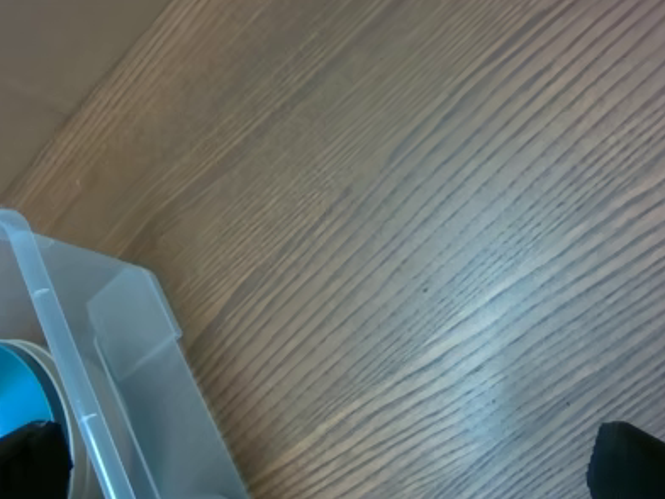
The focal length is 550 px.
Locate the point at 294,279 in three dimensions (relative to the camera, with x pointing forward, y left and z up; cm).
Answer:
(39.9, 2.8, -2.2)

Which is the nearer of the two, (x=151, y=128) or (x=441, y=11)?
(x=441, y=11)

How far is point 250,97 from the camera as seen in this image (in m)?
0.438

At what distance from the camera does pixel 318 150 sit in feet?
1.334

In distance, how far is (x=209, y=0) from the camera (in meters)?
0.470

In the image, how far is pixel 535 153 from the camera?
34.4 cm

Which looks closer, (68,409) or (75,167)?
(68,409)

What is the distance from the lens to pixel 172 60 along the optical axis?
0.477 metres

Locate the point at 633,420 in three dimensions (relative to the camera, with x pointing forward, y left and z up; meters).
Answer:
(0.303, -0.165, -0.094)

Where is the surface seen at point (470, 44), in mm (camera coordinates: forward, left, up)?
(371, -93, 137)

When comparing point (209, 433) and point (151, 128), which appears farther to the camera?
point (151, 128)

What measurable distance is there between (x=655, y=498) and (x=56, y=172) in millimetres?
547

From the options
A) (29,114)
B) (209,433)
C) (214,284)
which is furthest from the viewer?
(29,114)

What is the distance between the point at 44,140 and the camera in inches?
20.65

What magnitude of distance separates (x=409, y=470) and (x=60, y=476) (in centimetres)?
28.9

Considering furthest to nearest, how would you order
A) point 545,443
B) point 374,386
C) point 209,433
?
point 209,433 > point 374,386 > point 545,443

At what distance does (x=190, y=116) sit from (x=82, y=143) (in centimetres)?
12.5

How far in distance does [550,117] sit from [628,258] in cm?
9.7

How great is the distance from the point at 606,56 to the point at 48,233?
476 mm

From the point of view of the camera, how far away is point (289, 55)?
429 mm

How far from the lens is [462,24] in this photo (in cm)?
37.6

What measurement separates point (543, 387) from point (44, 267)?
0.998ft

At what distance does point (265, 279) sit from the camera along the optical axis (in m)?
0.408
